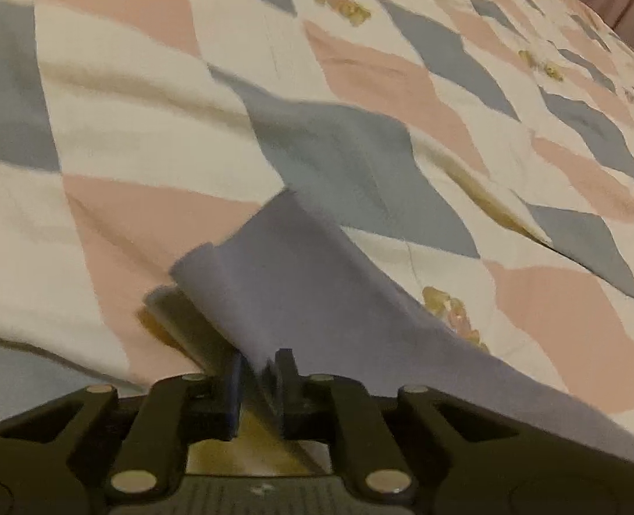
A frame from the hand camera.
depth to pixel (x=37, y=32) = 21.0cm
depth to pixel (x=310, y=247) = 21.1cm
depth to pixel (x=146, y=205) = 21.7cm
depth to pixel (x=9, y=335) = 15.5cm
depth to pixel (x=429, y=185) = 30.7cm
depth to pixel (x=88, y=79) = 22.1cm
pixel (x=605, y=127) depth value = 51.6cm
